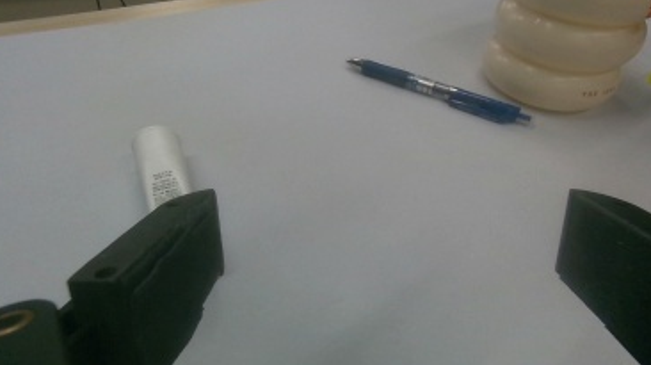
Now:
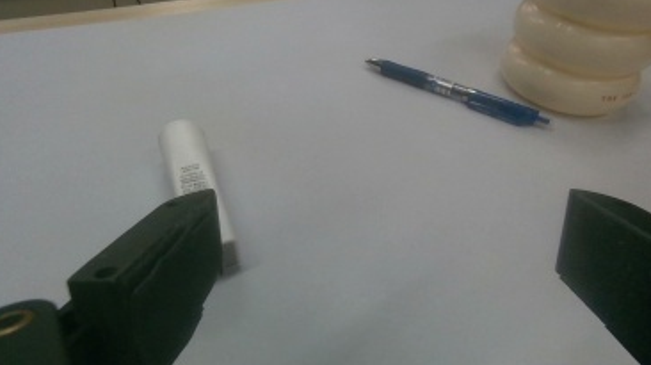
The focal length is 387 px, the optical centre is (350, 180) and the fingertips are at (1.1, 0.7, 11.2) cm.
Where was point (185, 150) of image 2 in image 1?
[158, 157]
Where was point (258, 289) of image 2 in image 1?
[249, 291]
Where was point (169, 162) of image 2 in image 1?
[142, 169]
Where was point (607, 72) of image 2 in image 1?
[587, 67]
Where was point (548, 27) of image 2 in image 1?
[528, 24]
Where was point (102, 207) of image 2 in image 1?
[74, 215]
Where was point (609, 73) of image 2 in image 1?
[589, 69]
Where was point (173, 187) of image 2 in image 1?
[145, 195]
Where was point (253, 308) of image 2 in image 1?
[243, 311]
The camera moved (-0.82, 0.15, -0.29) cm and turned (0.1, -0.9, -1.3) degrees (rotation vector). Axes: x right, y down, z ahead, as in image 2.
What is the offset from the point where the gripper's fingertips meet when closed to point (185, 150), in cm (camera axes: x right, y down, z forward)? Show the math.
Match in image 1: (158, 157)
Lens distortion: small
Corrected for the turn = (158, 157) rotated by (-0.1, 0.9, 1.3) degrees = (166, 154)
Shift in x = 166 − 185 = -19 px
Pixels from centre = 166 − 350 = -184 px
Depth = (focal length × move right − pixels from centre × move ahead) / shift = (387 × (-0.82) − (-184) × (-0.29)) / (-19) = (-317.34 − 53.36) / (-19) = -370.7 / (-19) = 19.5 cm
Right of the camera = (x − centre x) × depth / focal length = (185 − 350) × 19.5 / 387 = -8.3 cm
Down from the camera = (y − centre y) × depth / focal length = (150 − 180) × 19.5 / 387 = -1.5 cm
Offset = (right, down, depth) − fingertips = (-8.3, -1.5, 19.5) − (1.1, 0.7, 11.2) = (-9.4, -2.2, 8.3) cm
Between the fingers? no
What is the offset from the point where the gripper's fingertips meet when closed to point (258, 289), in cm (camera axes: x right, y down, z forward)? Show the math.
Match in image 1: (249, 291)
Lens distortion: small
Corrected for the turn = (249, 291) rotated by (-0.1, 0.9, 1.3) degrees = (253, 289)
Shift in x = 253 − 258 = -5 px, too small to triangulate
Depth by eye ≈ 16.5 cm
Right of the camera = (x − centre x) × depth / focal length = (258 − 350) × 16.5 / 387 = -3.9 cm
Down from the camera = (y − centre y) × depth / focal length = (289 − 180) × 16.5 / 387 = 4.6 cm
Offset = (right, down, depth) − fingertips = (-3.9, 4.6, 16.5) − (1.1, 0.7, 11.2) = (-5.0, 3.9, 5.3) cm
Between the fingers? no
